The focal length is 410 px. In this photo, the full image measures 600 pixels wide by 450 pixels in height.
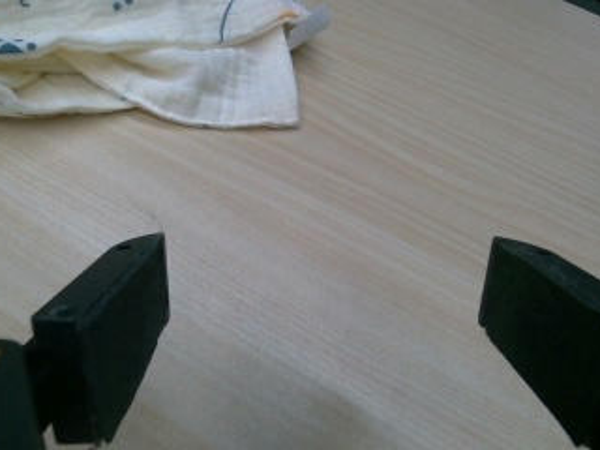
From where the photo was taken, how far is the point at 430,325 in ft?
0.49

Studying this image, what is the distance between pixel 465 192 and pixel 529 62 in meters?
0.17

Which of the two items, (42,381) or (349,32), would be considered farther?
(349,32)

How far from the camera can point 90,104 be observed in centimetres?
17.1

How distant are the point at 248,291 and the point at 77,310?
3.18 inches

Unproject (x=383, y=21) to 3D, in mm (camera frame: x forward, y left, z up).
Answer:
(279, -57, 139)

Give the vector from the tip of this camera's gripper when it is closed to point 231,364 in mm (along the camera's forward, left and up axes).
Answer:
(12, 26, -35)

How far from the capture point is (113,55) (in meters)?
0.18

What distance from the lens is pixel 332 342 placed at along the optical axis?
0.448ft

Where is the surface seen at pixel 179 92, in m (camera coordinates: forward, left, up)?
(0.178, 0.054, 0.059)

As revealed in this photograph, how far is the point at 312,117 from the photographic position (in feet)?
0.66

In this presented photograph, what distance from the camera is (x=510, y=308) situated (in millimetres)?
89

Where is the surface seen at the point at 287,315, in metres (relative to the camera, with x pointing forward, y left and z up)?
(0.138, 0.004, -0.031)

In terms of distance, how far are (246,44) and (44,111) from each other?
95 millimetres

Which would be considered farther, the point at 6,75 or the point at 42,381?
the point at 6,75

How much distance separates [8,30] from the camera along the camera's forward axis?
7.17 inches

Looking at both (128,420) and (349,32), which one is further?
(349,32)

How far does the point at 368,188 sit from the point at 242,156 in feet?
0.19

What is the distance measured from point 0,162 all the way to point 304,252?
118 millimetres

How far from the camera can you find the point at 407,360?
0.457 feet

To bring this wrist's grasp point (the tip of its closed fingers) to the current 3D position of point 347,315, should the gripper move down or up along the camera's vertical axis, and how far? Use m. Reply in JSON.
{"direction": "down", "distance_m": 0.023}

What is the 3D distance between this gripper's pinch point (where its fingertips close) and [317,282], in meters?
0.04

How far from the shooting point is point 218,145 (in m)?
0.18

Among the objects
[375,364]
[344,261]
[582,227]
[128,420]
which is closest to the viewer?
[128,420]

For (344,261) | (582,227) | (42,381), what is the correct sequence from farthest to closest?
(582,227) > (344,261) > (42,381)

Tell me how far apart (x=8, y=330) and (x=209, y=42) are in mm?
138

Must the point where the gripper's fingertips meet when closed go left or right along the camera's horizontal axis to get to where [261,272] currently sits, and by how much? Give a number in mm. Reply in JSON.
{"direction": "left", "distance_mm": 18}
